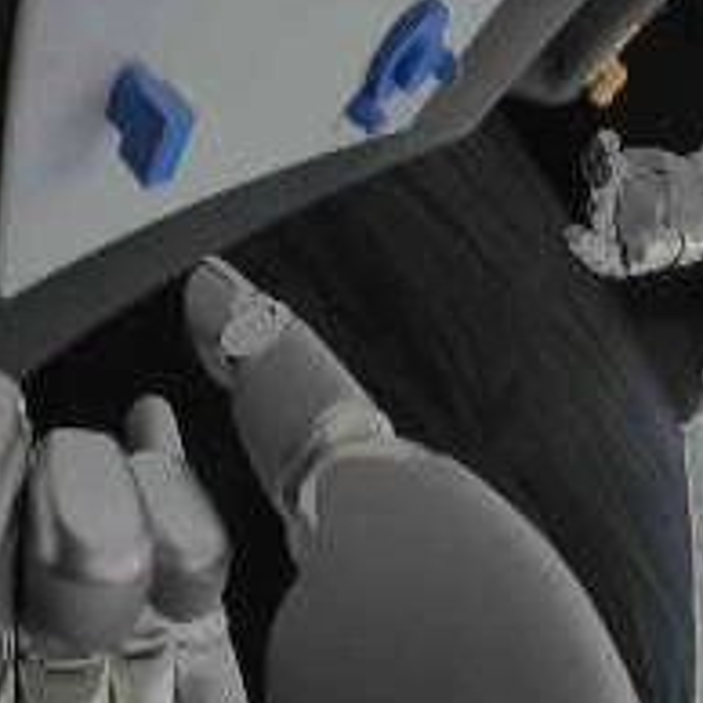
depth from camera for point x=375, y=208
around 130 cm
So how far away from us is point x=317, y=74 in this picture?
around 24 cm
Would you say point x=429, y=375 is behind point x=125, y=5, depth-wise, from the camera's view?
yep
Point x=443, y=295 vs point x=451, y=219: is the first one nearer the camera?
yep
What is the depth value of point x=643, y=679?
around 116 cm
